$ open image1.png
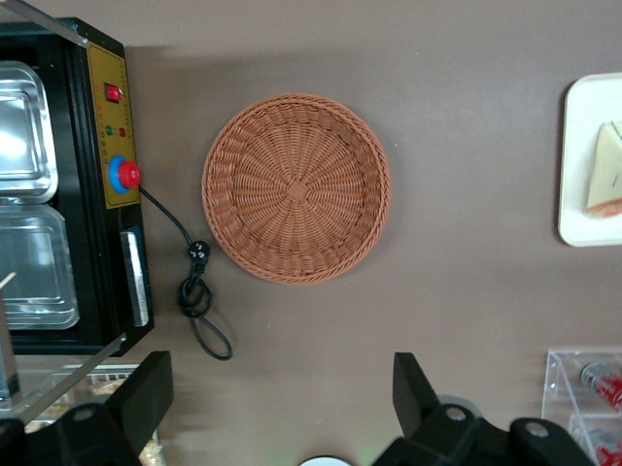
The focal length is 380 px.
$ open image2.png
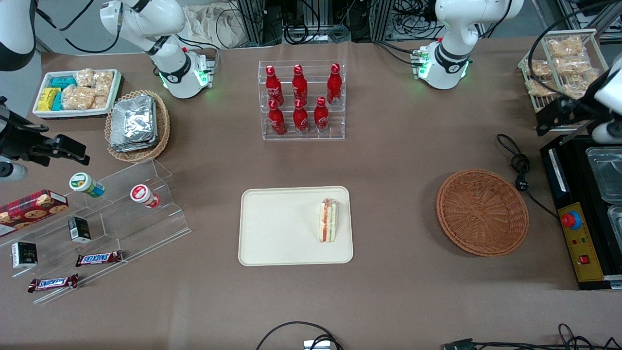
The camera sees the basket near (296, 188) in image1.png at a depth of twenty-four inches.
